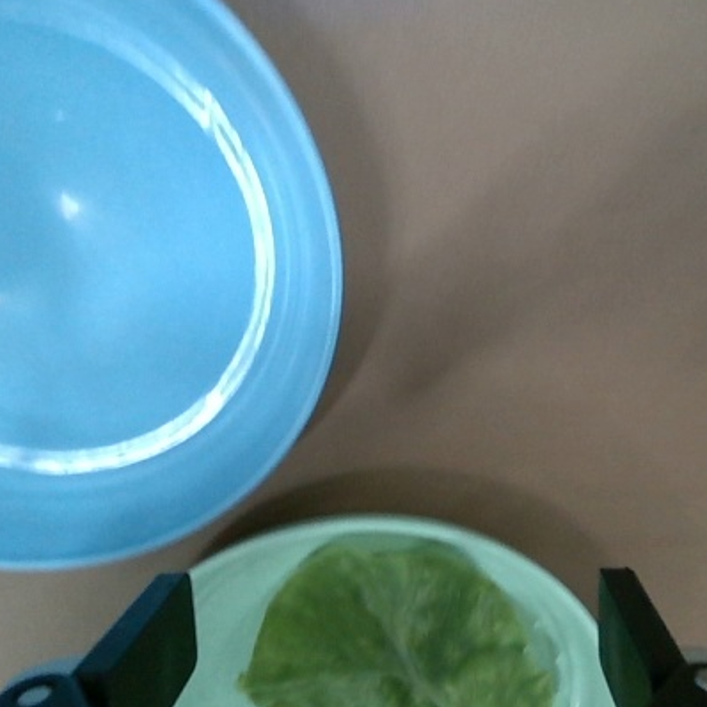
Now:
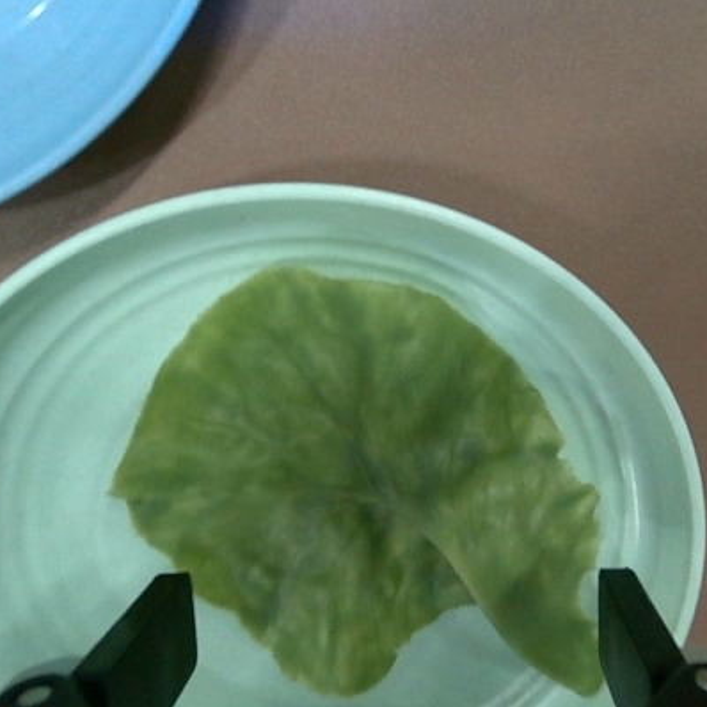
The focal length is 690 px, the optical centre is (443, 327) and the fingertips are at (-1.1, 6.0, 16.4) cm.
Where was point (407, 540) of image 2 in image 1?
[424, 699]
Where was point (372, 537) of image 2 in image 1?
[400, 697]
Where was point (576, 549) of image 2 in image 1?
out of view
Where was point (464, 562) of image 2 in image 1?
out of view
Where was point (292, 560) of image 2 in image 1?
out of view
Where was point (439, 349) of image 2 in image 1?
[446, 586]
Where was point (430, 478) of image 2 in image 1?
[439, 665]
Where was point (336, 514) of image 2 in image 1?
[377, 686]
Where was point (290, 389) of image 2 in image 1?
[348, 613]
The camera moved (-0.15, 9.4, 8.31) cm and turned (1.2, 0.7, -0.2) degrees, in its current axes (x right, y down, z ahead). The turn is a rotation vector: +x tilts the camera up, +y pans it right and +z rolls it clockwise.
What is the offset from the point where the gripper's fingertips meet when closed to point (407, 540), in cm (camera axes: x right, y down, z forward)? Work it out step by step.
Same point in image 1: (424, 699)
Lens distortion: small
Without the rotation = (424, 699) rotated by (-1.2, -0.7, 0.2) degrees = (414, 718)
Shift in y = 718 - 540 = 178 px
Pixels from centre = 718 - 327 = 391 px
Depth = (focal length * move down - pixels from centre * move ahead) / shift = (690 * 9.4 - 391 * 8.31) / 178 = (6486 - 3249.21) / 178 = 3236.79 / 178 = 18.2 cm
Right of the camera = (x - centre x) * depth / focal length = (407 - 443) * 18.2 / 690 = -0.9 cm
Down from the camera = (y - centre y) * depth / focal length = (540 - 327) * 18.2 / 690 = 5.6 cm
From the fingertips = (right, down, depth) - fingertips = (-0.9, 5.6, 18.2) - (-1.1, 6.0, 16.4) = (0.2, -0.4, 1.8) cm
Between the fingers? no
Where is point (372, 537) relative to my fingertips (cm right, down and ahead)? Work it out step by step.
Same point in image 1: (400, 697)
Lens distortion: small
Without the rotation = (400, 697) rotated by (-1.2, -0.7, 0.2) degrees = (390, 716)
Shift in y = 716 - 537 = 179 px
Pixels from centre = 716 - 327 = 389 px
Depth = (focal length * move down - pixels from centre * move ahead) / shift = (690 * 9.4 - 389 * 8.31) / 179 = (6486 - 3232.59) / 179 = 3253.41 / 179 = 18.2 cm
Right of the camera = (x - centre x) * depth / focal length = (372 - 443) * 18.2 / 690 = -1.9 cm
Down from the camera = (y - centre y) * depth / focal length = (537 - 327) * 18.2 / 690 = 5.5 cm
From the fingertips = (right, down, depth) - fingertips = (-1.9, 5.5, 18.2) - (-1.1, 6.0, 16.4) = (-0.8, -0.5, 1.8) cm
Between the fingers? no
